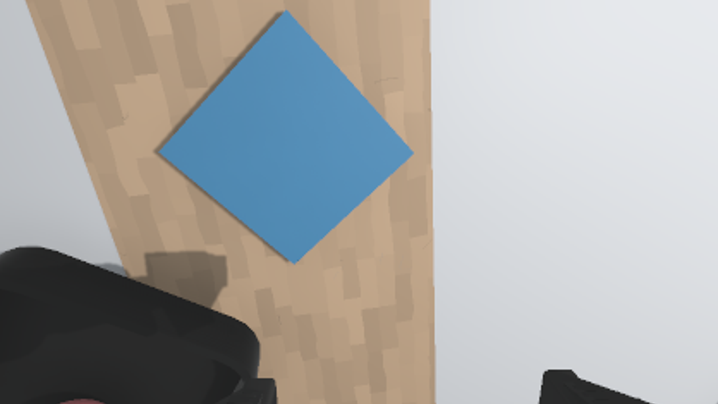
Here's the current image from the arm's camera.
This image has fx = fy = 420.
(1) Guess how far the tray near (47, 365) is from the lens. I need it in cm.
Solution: 28.7 cm
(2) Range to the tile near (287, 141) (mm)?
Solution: 252 mm
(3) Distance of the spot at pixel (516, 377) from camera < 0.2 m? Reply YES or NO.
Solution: NO
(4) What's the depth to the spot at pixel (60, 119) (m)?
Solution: 0.240 m
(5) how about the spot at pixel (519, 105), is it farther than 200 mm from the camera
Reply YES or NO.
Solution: YES
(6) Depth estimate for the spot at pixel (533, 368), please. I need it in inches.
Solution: 13.8 in
